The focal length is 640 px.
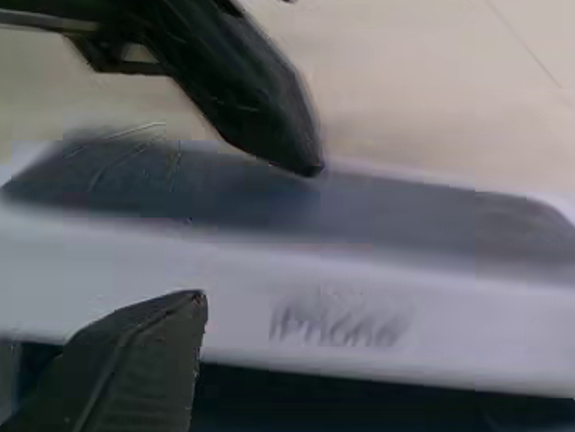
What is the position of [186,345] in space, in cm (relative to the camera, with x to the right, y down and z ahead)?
(-1.4, 1.9, 9.2)

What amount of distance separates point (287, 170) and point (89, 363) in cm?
13.3

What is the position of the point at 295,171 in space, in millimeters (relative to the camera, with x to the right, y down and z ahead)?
(3, -13, 197)

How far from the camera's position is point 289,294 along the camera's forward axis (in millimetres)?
146

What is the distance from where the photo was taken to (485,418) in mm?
159

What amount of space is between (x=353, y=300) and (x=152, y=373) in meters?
0.075

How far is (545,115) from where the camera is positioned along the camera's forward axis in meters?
0.300

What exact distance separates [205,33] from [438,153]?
0.366 feet

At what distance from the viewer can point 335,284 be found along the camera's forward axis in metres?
0.146

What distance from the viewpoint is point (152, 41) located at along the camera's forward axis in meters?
0.212

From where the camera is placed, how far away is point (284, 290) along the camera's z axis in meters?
0.145

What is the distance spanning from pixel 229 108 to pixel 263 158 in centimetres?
1.8

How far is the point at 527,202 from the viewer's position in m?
0.238

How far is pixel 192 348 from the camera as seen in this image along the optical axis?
0.096m

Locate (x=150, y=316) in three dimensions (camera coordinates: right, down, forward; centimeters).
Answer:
(-1.7, 1.3, 8.3)

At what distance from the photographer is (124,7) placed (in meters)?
0.210
